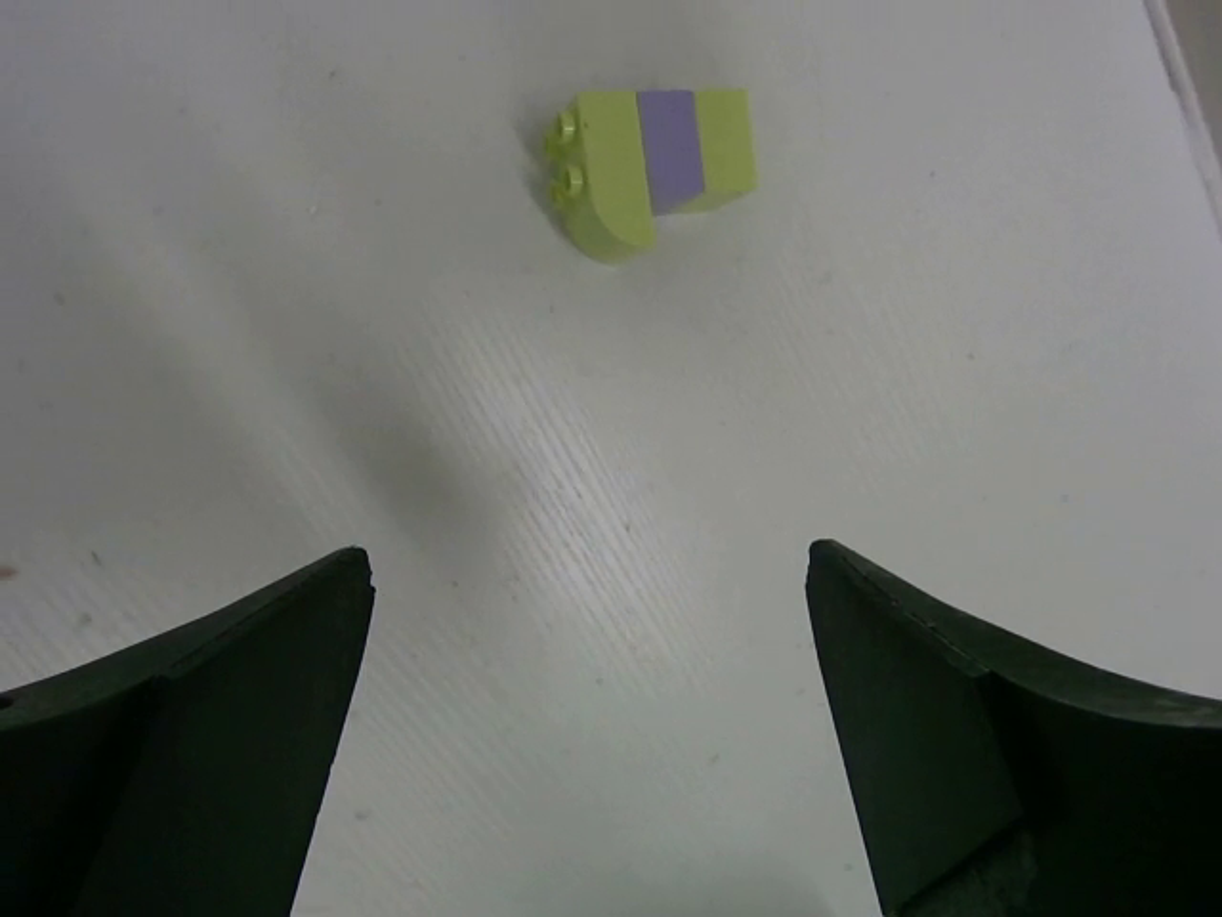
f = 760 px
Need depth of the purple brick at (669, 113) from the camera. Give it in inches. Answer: The camera is 9.0 inches from the purple brick at (669, 113).
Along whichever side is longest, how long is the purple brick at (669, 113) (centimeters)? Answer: 3.4 centimeters end to end.
